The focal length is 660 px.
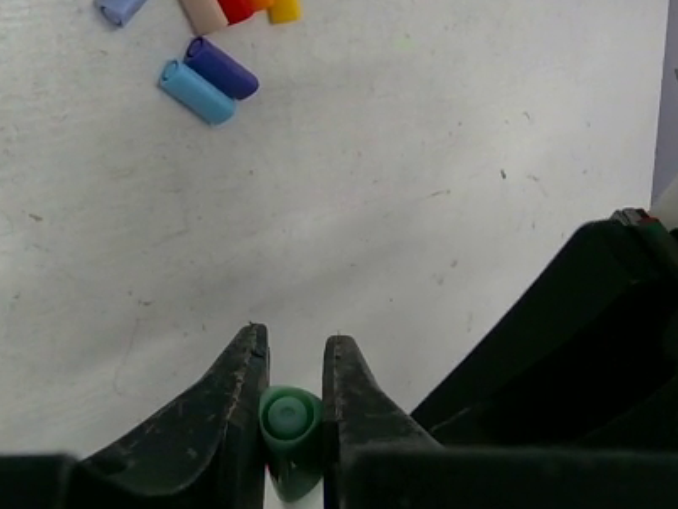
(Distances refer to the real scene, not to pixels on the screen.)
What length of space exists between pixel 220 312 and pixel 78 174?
0.298 feet

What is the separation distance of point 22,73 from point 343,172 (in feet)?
0.53

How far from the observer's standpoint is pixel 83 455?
26.2cm

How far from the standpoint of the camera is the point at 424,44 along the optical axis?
1.198 ft

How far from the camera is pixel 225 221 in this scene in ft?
0.96

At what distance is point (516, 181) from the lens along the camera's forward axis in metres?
0.47

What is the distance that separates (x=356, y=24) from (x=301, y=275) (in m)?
0.13

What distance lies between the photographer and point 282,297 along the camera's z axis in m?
0.33

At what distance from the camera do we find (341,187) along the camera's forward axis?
1.117 ft

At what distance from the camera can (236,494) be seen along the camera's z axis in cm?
8.6

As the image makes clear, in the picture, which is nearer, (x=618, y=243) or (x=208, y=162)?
(x=618, y=243)

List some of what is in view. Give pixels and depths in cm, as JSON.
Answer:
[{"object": "green cap", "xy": [290, 420], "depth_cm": 11.1}]

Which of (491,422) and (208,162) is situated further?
(208,162)

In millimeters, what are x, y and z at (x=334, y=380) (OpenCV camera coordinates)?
(-1, 21, 110)

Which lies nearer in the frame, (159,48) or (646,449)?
(646,449)

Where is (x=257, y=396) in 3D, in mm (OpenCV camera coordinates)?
(-14, 24, 111)

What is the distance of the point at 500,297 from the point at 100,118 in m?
0.32

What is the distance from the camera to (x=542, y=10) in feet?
1.46
